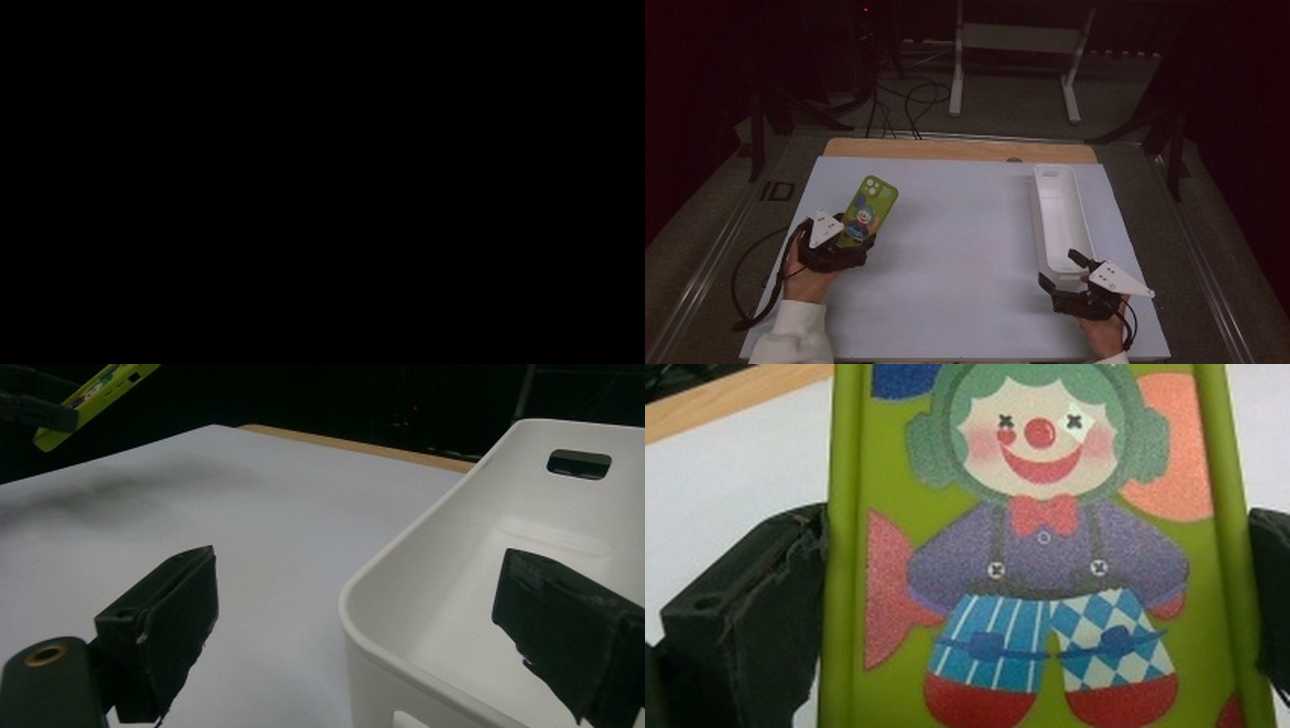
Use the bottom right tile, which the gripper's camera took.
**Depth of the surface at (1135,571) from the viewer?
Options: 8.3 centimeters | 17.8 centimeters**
8.3 centimeters

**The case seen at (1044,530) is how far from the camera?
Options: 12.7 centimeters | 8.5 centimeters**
8.5 centimeters

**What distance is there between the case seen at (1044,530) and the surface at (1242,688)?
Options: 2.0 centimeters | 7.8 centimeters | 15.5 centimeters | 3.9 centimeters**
3.9 centimeters

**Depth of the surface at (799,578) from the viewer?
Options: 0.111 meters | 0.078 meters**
0.078 meters

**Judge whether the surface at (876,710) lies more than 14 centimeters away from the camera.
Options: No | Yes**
No

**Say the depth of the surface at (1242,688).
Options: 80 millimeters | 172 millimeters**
80 millimeters

